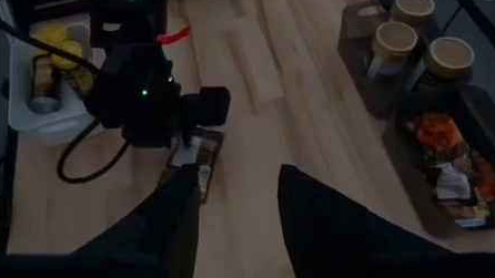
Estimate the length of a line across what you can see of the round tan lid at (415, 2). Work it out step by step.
Actual size ≈ 5.8 cm
Opposite edges: (396, 2), (434, 2)
Size in the image = 434 - 396 = 38 px
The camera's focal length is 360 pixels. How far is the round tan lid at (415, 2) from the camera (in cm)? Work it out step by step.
Depth = focal length · actual size / size in the image = 360 · 5.8 / 38 = 54.9 cm
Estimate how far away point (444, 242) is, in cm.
48.9
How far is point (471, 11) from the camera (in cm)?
180.5
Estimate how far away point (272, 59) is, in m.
0.674
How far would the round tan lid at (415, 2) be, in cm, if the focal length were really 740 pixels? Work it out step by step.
Depth = focal length · actual size / size in the image = 740 · 5.8 / 38 = 112.9 cm
